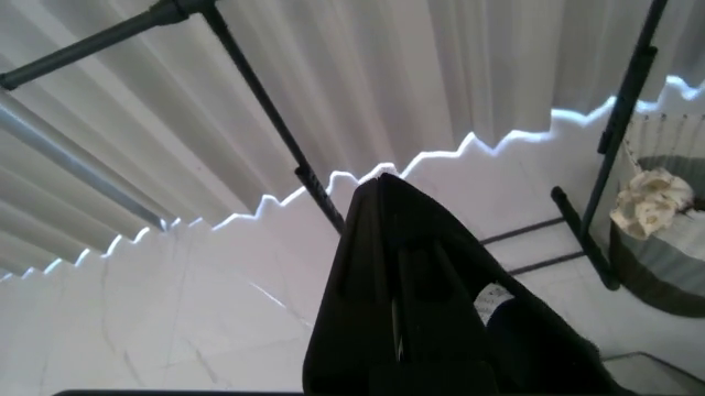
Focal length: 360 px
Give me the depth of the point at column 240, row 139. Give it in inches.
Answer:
51.9
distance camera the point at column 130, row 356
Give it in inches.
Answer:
58.9
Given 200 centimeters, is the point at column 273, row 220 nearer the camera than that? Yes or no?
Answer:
Yes.
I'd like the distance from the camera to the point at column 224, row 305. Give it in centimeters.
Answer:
149.2
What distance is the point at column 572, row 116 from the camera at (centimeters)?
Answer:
148.9
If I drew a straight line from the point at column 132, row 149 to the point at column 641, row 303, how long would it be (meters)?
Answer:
1.748
